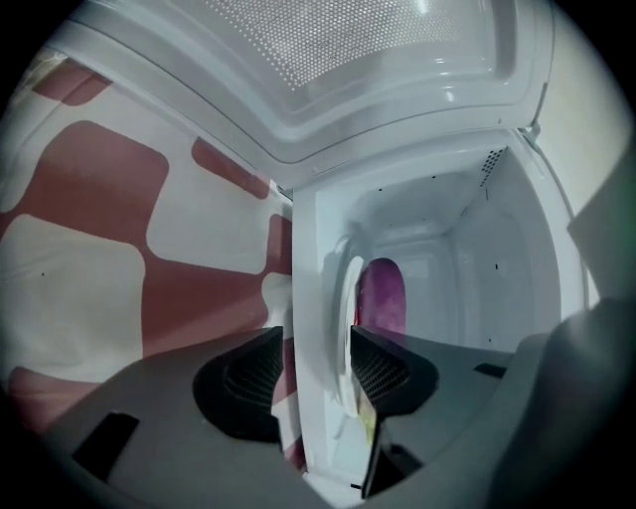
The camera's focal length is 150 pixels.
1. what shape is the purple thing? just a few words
a rounded, elongated oval
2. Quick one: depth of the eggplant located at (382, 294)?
around 4.9 inches
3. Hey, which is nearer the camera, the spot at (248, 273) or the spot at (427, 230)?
the spot at (248, 273)
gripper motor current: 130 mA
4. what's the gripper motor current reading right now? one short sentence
the gripper motor current is 130 mA.
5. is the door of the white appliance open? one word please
yes
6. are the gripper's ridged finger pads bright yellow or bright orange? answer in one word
black
